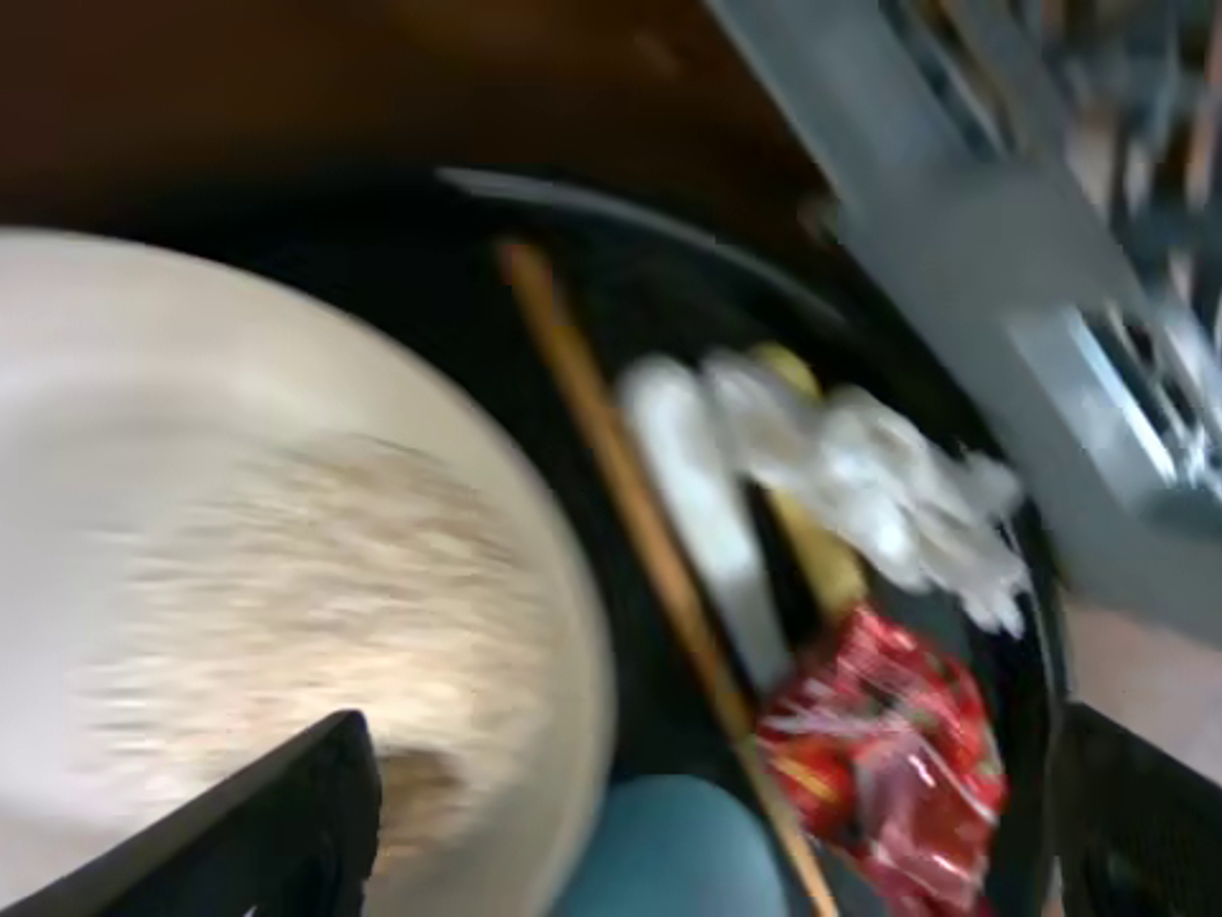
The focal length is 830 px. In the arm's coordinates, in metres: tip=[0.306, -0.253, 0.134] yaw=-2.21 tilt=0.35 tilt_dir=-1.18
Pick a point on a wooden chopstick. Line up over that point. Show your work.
Wooden chopstick: pixel (658, 543)
Going straight down, the gripper lands at: (627, 508)
Error right in the image: about 0.009 m
Error up in the image: about -0.010 m
Image right, in the arm's axes = (cos(yaw), sin(yaw)) = (cos(-2.21), sin(-2.21)) = (-0.597, -0.803)
Image up, in the arm's axes = (-sin(yaw), cos(yaw)) = (0.803, -0.597)
Move = error right * image right + error up * image up = 0.009 * (-0.597, -0.803) + (-0.010) * (0.803, -0.597) = (-0.013, -0.001) m
New position = tip + move = (0.306, -0.253) + (-0.013, -0.001) = (0.293, -0.254) m
Length of the move = sqrt((-0.013)^2 + (-0.001)^2) = 0.013 m
Already lined up (within 0.02 m)? 0.013 < 0.02, so yes
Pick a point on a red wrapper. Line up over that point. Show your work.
Red wrapper: pixel (882, 750)
Going straight down, the gripper lands at: (627, 508)
Error right in the image: about 0.071 m
Error up in the image: about -0.070 m
Image right, in the arm's axes = (cos(yaw), sin(yaw)) = (cos(-2.21), sin(-2.21)) = (-0.597, -0.803)
Image up, in the arm's axes = (-sin(yaw), cos(yaw)) = (0.803, -0.597)
Move = error right * image right + error up * image up = 0.071 * (-0.597, -0.803) + (-0.070) * (0.803, -0.597) = (-0.099, -0.015) m
New position = tip + move = (0.306, -0.253) + (-0.099, -0.015) = (0.207, -0.268) m
Length of the move = sqrt((-0.099)^2 + (-0.015)^2) = 0.100 m
Already lined up (within 0.02 m)? 0.100 >= 0.02, so no
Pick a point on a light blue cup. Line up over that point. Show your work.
Light blue cup: pixel (693, 854)
Going straight down, the gripper lands at: (627, 508)
Error right in the image: about 0.019 m
Error up in the image: about -0.106 m
Image right, in the arm's axes = (cos(yaw), sin(yaw)) = (cos(-2.21), sin(-2.21)) = (-0.597, -0.803)
Image up, in the arm's axes = (-sin(yaw), cos(yaw)) = (0.803, -0.597)
Move = error right * image right + error up * image up = 0.019 * (-0.597, -0.803) + (-0.106) * (0.803, -0.597) = (-0.096, 0.048) m
New position = tip + move = (0.306, -0.253) + (-0.096, 0.048) = (0.210, -0.205) m
Length of the move = sqrt((-0.096)^2 + 0.048^2) = 0.107 m
Already lined up (within 0.02 m)? 0.107 >= 0.02, so no
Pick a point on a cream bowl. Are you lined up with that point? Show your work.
Cream bowl: pixel (131, 406)
Going straight down, the gripper lands at: (627, 508)
Error right in the image: about -0.116 m
Error up in the image: about 0.029 m
Image right, in the arm's axes = (cos(yaw), sin(yaw)) = (cos(-2.21), sin(-2.21)) = (-0.597, -0.803)
Image up, in the arm's axes = (-sin(yaw), cos(yaw)) = (0.803, -0.597)
Move = error right * image right + error up * image up = -0.116 * (-0.597, -0.803) + 0.029 * (0.803, -0.597) = (0.093, 0.076) m
New position = tip + move = (0.306, -0.253) + (0.093, 0.076) = (0.399, -0.177) m
Length of the move = sqrt(0.093^2 + 0.076^2) = 0.120 m
Lined up (within 0.02 m)? 0.120 >= 0.02, so no
